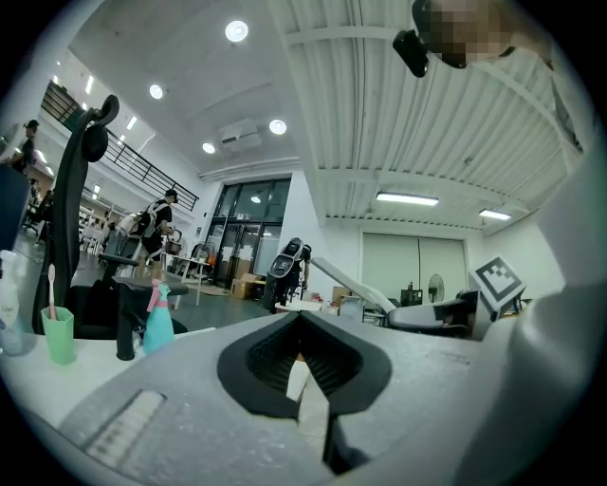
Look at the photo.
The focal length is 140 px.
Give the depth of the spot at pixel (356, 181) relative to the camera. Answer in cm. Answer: 225.2 centimetres.
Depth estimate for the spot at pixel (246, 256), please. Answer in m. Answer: 4.721 metres.
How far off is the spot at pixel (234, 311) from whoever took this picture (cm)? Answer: 232.0 centimetres.
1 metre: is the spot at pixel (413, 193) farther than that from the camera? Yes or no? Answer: Yes.
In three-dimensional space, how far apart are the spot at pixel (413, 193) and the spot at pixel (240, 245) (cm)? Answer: 519.2 centimetres.
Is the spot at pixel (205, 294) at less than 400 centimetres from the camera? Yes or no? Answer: Yes.
